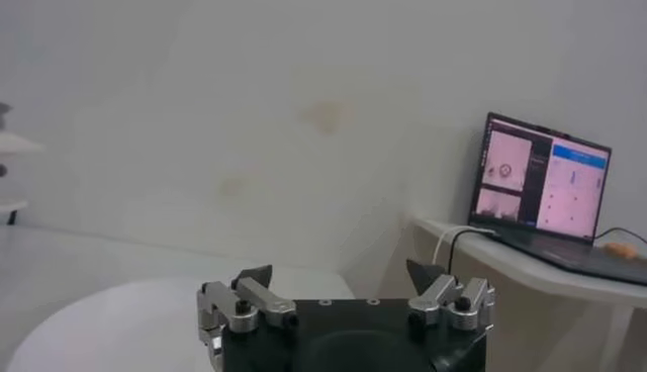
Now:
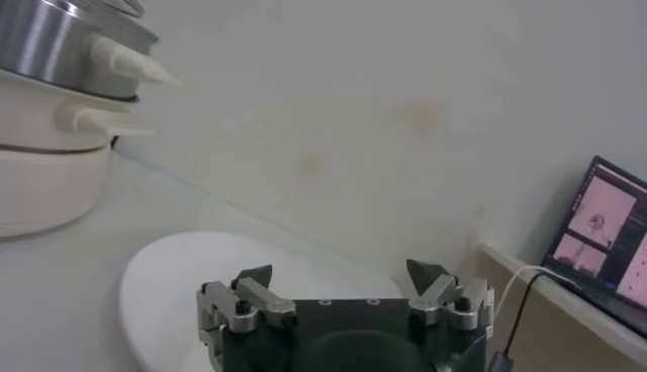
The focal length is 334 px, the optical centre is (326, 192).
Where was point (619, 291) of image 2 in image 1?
[538, 226]
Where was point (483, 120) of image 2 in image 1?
[383, 104]
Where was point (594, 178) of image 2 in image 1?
[493, 132]
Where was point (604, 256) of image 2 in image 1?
[518, 199]
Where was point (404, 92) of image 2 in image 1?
[302, 95]
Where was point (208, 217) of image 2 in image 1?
[133, 267]
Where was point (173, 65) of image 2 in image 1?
[59, 123]
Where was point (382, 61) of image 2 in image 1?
[272, 71]
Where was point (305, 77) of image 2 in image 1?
[201, 103]
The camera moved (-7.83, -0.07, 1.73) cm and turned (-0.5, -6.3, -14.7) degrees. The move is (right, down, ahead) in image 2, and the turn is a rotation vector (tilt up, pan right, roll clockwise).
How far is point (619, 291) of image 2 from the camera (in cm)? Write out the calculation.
Match in image 1: (538, 226)
Lens distortion: small
Without the rotation = (538, 226) rotated by (0.5, 6.3, 14.7) degrees = (576, 287)
Parallax in x = 576 − 619 = -43 px
Pixels from centre = 576 − 326 = 250 px
Depth = (focal length × move right − pixels from centre × move ahead) / parallax = (334 × (-7.83) − 250 × 1.73) / (-43) = (-2615.22 − 432.5) / (-43) = -3047.72 / (-43) = 70.9 cm
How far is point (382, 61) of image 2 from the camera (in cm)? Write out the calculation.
Match in image 1: (272, 71)
Lens distortion: small
Without the rotation = (272, 71) rotated by (0.5, 6.3, 14.7) degrees = (341, 63)
Parallax in x = 341 − 382 = -41 px
Pixels from centre = 341 − 326 = 15 px
Depth = (focal length × move right − pixels from centre × move ahead) / parallax = (334 × (-7.83) − 15 × 1.73) / (-41) = (-2615.22 − 25.95) / (-41) = -2641.17 / (-41) = 64.4 cm
